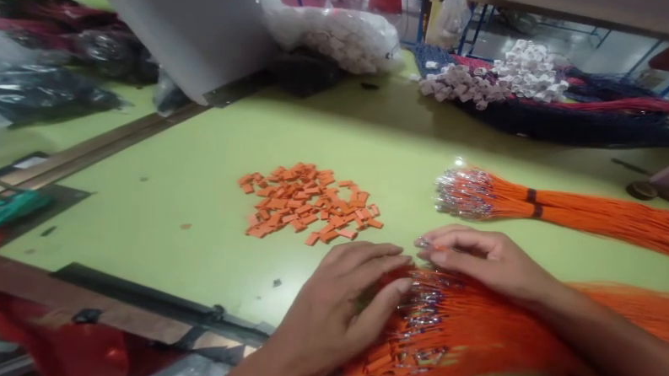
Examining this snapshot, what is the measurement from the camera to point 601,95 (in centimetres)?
52.6

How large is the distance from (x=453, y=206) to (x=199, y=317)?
1.030 feet

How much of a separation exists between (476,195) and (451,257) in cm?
15.7

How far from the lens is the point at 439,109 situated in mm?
552

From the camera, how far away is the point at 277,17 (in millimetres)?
561

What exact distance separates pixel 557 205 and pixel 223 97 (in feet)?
2.224

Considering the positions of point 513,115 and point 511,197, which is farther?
point 513,115

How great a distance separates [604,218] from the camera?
0.293 m

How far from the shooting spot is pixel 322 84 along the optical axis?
0.635 metres

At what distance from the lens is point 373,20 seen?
22.64 inches

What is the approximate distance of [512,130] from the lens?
1.556ft

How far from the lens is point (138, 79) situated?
0.693 m

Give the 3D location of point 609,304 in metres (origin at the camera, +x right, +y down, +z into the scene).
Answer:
(0.313, 0.188, 0.241)

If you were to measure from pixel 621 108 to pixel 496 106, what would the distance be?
35.0cm

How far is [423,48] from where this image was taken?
0.722m

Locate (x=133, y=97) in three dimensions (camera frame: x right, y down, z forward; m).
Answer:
(-0.351, -0.229, 0.652)

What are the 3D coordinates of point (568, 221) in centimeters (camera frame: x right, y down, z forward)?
(33.0, 7.0, 30.8)

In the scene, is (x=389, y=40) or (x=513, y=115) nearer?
(x=513, y=115)

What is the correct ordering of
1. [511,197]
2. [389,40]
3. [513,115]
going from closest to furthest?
[511,197] < [513,115] < [389,40]

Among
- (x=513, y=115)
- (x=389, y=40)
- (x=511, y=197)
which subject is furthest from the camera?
(x=389, y=40)

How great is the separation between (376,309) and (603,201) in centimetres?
39.0

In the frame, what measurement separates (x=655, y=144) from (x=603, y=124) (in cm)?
14.5
